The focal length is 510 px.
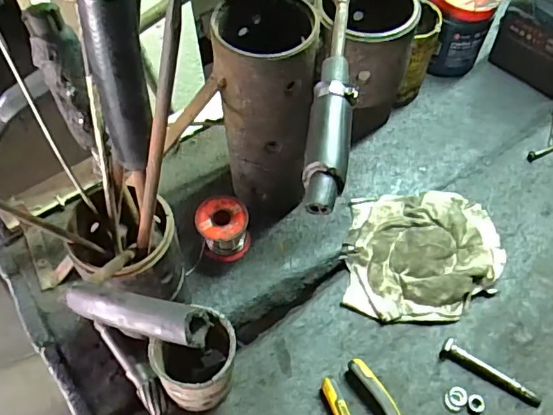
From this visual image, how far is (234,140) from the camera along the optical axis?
1.667 ft

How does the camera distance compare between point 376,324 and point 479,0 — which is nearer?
point 376,324

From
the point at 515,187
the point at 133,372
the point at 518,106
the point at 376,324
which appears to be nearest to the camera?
the point at 133,372

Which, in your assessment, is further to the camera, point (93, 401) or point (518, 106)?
point (518, 106)

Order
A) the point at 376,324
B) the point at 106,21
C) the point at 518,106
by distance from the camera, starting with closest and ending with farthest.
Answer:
the point at 106,21, the point at 376,324, the point at 518,106

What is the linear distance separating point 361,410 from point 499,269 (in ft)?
0.693

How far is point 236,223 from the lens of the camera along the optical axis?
1.731ft

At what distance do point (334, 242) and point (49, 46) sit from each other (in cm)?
35.8

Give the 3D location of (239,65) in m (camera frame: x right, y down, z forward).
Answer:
(-0.030, -0.115, 0.416)

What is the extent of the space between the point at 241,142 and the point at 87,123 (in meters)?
0.176

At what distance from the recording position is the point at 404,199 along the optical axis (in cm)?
59.5

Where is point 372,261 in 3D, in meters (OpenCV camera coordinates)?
(0.104, 0.058, 0.554)

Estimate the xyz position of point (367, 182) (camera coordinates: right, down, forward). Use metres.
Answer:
(0.110, -0.031, 0.619)

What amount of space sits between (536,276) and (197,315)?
18.26 inches

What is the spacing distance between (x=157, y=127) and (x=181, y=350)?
29.6 centimetres

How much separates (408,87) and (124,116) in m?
0.451

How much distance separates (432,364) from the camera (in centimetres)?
51.6

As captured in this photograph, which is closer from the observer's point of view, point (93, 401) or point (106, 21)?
point (106, 21)

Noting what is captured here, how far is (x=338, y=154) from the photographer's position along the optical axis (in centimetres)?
34.6

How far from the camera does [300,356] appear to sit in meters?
0.515

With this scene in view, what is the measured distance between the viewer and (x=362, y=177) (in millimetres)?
621

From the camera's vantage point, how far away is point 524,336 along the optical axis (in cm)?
52.9

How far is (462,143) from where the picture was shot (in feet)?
2.138
